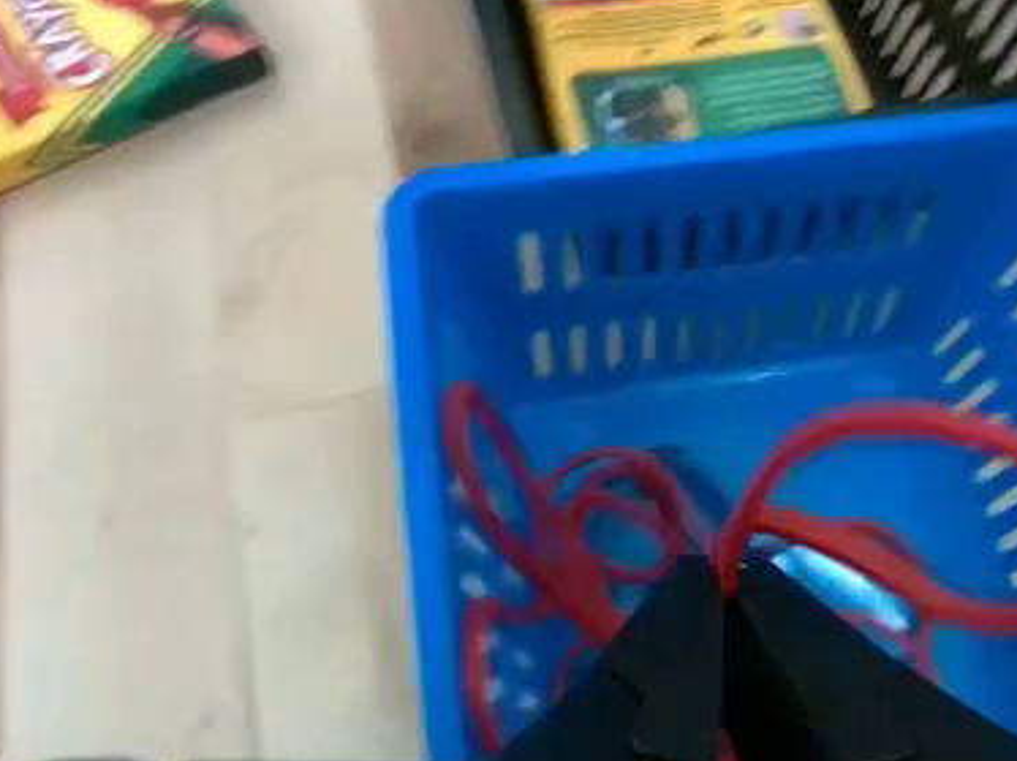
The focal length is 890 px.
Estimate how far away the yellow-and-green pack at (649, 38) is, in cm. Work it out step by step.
Real size ≈ 7.2 cm
Endpoints: (534, 48), (835, 24)
Apparent size = √((835 - 534)² + (48 - 24)²) = 302 px
Distance = focal length × real size / apparent size = 890 × 7.2 / 302 = 21.2 cm
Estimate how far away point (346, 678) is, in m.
0.161
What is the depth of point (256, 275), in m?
0.194
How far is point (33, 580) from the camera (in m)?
0.166
